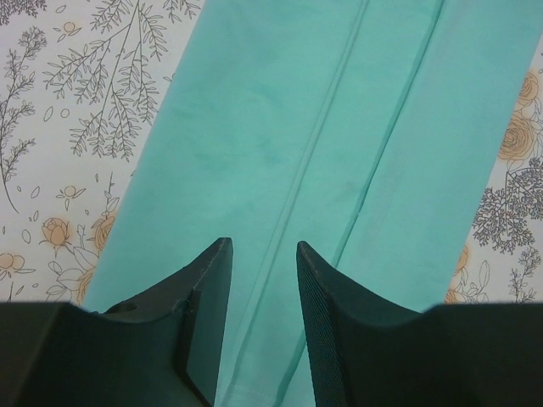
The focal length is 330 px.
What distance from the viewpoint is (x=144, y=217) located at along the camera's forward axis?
0.234m

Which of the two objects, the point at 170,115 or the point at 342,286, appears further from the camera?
the point at 170,115

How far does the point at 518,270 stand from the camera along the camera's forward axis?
10.03 inches

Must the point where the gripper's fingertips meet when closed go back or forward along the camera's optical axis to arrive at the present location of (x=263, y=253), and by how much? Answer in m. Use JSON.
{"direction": "forward", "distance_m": 0.090}

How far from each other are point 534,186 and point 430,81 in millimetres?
117

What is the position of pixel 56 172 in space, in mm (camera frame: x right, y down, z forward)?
(-145, -24, 230)

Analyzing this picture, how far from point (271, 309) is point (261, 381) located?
0.052m

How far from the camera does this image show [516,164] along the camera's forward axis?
25.8 centimetres

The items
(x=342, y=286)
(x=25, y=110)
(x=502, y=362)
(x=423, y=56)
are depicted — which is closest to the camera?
(x=502, y=362)

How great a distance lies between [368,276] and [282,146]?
115mm

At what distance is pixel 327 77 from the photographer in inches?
9.73

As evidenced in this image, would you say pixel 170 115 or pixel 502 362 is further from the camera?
pixel 170 115

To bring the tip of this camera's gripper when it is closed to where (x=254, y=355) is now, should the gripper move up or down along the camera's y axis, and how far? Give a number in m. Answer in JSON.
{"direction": "down", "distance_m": 0.088}

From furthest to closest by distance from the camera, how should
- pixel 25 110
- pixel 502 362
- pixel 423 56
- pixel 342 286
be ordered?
pixel 423 56 → pixel 25 110 → pixel 342 286 → pixel 502 362

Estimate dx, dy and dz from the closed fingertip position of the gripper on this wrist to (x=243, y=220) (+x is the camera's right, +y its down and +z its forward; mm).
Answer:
(-14, -8, 90)

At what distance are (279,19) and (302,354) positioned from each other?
0.246 meters

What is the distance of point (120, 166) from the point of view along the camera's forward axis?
23.3 centimetres

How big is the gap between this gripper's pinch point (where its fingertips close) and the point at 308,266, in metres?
0.043

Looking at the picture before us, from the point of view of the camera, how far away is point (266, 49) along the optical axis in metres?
0.244

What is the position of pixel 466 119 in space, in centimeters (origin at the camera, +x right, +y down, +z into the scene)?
(15.6, -6.8, 25.5)

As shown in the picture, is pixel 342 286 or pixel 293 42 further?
pixel 293 42

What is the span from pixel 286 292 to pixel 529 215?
0.657ft

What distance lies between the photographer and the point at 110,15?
236 mm

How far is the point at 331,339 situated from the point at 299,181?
0.587 ft

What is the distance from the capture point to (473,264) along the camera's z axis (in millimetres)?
252

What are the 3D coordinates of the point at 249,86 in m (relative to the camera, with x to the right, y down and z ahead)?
(-0.012, -0.088, 0.242)

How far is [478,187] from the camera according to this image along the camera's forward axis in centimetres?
25.4
